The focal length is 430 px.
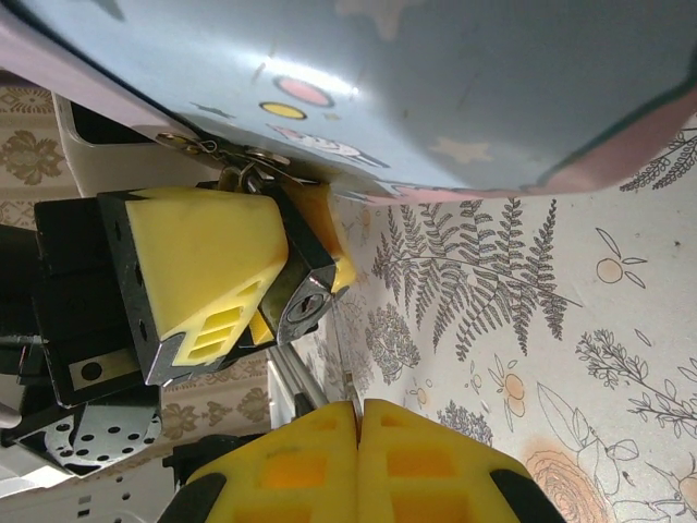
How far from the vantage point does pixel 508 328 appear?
17.5 cm

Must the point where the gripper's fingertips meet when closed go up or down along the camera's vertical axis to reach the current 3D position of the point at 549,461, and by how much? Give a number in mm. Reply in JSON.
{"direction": "down", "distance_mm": 41}

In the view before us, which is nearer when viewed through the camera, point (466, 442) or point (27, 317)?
point (466, 442)

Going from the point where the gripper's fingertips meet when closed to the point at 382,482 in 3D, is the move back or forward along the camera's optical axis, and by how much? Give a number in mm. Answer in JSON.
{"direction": "back", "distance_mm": 33}

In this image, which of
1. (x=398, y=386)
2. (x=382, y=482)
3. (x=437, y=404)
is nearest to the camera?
(x=382, y=482)

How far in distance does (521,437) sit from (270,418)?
0.654 metres

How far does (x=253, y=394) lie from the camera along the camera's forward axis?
2.414 ft

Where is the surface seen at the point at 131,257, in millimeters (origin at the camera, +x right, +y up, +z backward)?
(-56, 1, -107)

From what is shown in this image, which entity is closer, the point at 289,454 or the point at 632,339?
the point at 289,454

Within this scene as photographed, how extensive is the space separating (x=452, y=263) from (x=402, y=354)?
8.4 cm

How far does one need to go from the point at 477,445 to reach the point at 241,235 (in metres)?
0.063

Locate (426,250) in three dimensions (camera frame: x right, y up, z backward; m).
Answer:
(0.040, 0.006, -0.228)

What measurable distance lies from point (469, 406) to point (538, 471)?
1.71 inches

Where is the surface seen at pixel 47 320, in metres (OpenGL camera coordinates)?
(-0.095, -0.019, -0.131)

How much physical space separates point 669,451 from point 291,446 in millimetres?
114

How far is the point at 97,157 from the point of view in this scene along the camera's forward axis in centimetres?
15.0

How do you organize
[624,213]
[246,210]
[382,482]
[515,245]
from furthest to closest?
[515,245]
[624,213]
[246,210]
[382,482]

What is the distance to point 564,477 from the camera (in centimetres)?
15.5

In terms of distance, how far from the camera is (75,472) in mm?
239

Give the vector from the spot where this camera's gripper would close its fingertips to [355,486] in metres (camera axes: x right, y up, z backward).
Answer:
(-0.001, 0.004, 0.034)

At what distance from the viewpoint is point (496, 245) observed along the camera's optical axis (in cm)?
17.7

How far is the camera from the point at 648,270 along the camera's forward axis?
0.393 feet

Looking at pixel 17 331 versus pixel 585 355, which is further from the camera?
pixel 17 331

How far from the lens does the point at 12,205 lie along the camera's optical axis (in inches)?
21.56

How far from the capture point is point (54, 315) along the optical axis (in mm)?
132

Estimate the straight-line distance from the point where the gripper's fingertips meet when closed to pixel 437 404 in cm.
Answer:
15.3

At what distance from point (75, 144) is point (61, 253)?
1.60 inches
